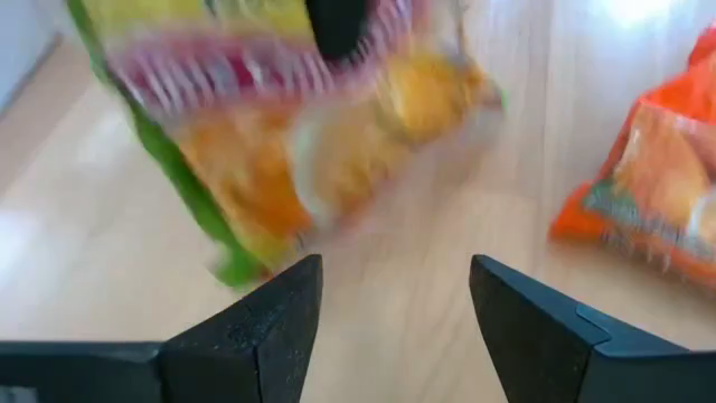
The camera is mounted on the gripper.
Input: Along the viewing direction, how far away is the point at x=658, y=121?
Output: 5.4in
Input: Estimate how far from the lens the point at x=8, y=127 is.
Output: 9.4in
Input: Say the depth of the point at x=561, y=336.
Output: 2.5in
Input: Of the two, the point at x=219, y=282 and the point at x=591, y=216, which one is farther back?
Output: the point at x=219, y=282
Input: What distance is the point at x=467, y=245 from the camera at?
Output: 6.1in
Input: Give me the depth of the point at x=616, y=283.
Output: 5.5in
